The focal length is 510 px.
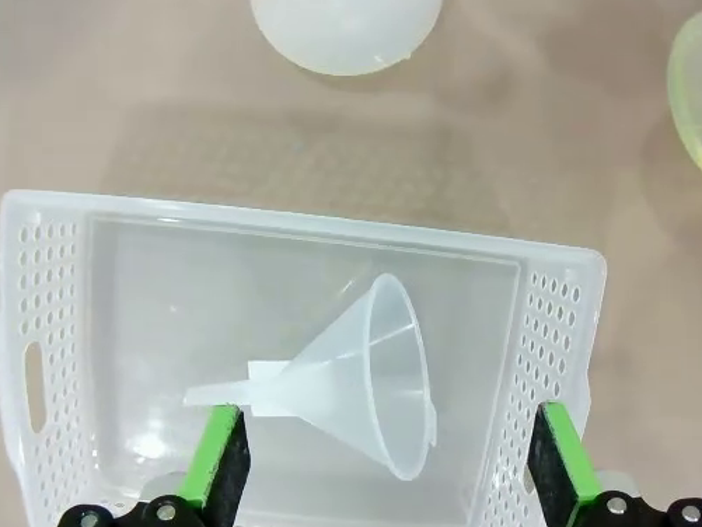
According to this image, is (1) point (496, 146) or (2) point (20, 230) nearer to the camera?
(2) point (20, 230)

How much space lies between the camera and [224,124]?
0.896 feet

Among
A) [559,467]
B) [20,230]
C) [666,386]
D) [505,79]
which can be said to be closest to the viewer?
[559,467]

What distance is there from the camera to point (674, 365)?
0.951ft

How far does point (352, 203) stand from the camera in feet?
0.913

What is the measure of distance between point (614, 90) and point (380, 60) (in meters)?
0.145

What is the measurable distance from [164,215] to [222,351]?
106mm

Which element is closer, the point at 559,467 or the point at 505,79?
the point at 559,467

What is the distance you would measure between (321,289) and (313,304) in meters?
0.010

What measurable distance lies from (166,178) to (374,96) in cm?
12.7

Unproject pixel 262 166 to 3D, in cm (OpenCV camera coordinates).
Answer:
(-4.9, -5.4, 27.6)

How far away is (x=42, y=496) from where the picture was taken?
0.771ft

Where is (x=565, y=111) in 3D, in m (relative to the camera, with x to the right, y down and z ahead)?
(0.125, -0.091, 0.271)

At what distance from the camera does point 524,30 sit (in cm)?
26.6

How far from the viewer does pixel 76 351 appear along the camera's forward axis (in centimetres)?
27.6

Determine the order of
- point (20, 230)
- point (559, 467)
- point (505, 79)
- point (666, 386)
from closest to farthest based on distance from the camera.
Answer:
1. point (559, 467)
2. point (20, 230)
3. point (505, 79)
4. point (666, 386)

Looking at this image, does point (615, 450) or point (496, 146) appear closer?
point (496, 146)

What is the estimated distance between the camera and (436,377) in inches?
11.43

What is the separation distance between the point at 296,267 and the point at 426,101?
11.8 centimetres

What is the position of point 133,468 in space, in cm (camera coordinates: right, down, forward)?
(-14.6, 13.4, 29.7)

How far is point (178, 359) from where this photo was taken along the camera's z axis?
0.946 feet

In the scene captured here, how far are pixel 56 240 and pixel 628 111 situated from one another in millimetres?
342

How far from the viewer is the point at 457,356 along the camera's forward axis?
28.9 cm
